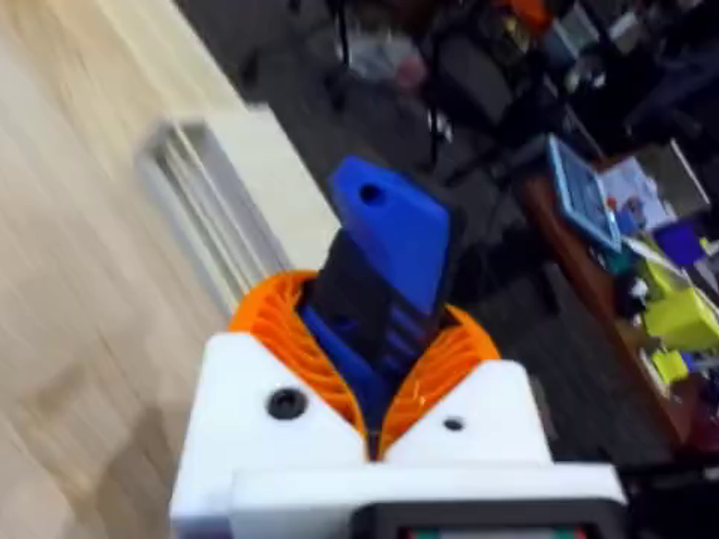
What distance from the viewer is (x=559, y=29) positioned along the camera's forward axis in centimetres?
339.3

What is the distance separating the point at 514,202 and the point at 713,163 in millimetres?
1041

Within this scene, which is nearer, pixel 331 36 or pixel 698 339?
pixel 698 339

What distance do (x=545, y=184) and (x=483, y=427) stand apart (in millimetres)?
1261

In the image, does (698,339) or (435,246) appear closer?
(435,246)

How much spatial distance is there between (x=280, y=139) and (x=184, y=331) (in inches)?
7.08

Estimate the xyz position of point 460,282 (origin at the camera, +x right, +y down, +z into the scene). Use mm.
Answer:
(276, 35, 1493)

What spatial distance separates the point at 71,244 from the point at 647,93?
3.586m

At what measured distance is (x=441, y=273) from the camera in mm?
171

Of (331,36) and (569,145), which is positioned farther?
(569,145)

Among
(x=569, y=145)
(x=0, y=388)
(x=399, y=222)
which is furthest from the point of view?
(x=569, y=145)

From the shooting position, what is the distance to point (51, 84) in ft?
1.310

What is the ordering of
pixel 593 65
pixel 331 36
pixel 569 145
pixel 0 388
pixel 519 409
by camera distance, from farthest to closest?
1. pixel 593 65
2. pixel 569 145
3. pixel 331 36
4. pixel 0 388
5. pixel 519 409

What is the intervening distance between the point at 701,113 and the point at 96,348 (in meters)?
3.594

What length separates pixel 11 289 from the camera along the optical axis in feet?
1.039

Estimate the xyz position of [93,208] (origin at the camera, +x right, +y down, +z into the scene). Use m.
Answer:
(-0.181, -0.041, 0.375)

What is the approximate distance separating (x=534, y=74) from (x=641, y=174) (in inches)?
61.20

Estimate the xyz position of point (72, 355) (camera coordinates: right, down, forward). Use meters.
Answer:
(-0.167, 0.050, 0.322)

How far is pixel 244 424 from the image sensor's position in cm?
12.9

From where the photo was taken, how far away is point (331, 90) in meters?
2.400

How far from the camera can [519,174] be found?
121.77 inches

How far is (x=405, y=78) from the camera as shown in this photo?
9.230 feet

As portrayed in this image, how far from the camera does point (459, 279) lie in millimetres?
1496
